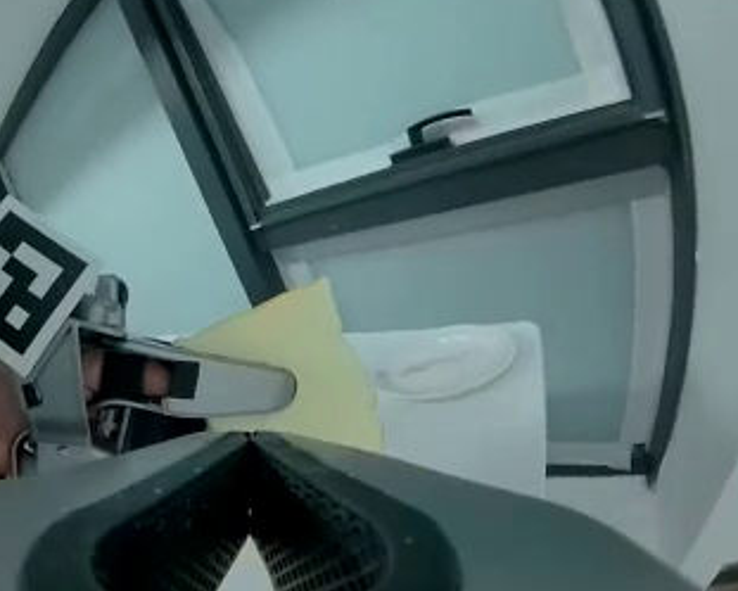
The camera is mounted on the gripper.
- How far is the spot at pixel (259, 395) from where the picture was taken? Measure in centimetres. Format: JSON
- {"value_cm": 18.7}
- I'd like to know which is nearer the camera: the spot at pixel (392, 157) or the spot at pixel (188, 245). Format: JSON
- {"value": "spot at pixel (392, 157)"}
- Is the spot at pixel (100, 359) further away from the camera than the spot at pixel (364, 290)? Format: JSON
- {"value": false}
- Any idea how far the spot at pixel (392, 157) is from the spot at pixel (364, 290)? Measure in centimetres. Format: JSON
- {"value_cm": 34.5}
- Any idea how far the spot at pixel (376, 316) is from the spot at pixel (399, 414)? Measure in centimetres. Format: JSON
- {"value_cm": 55.3}
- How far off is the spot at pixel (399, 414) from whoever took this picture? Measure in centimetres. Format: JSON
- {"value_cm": 40.0}
